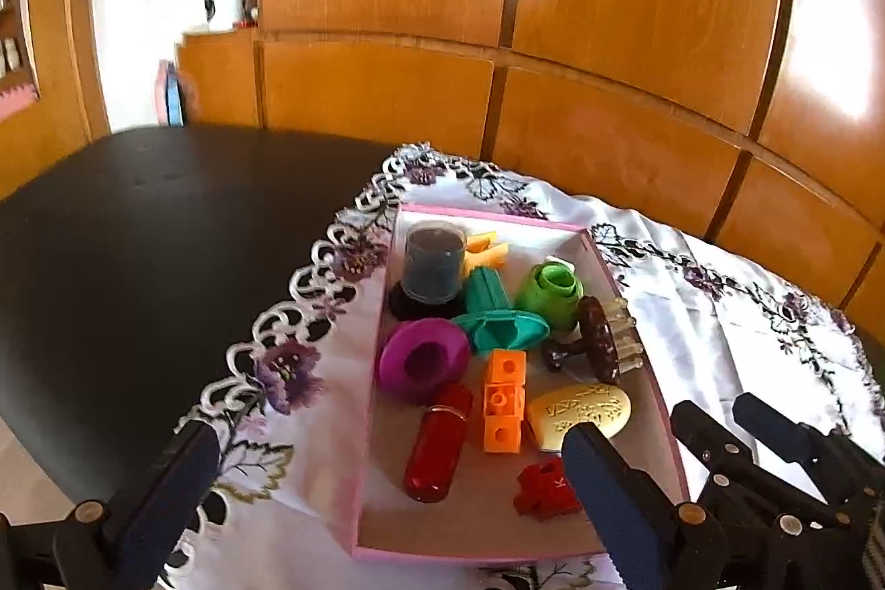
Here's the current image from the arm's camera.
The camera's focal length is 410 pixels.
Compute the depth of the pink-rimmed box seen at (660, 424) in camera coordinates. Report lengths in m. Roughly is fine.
Depth: 0.22 m.

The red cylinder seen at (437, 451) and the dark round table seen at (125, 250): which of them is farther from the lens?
That's the dark round table.

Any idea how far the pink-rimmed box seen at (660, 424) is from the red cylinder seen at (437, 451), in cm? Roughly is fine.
About 15 cm apart.

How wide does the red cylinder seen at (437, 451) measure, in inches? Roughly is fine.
Somewhere near 1 in.

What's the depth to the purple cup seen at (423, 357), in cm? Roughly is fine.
Roughly 25 cm from the viewpoint.

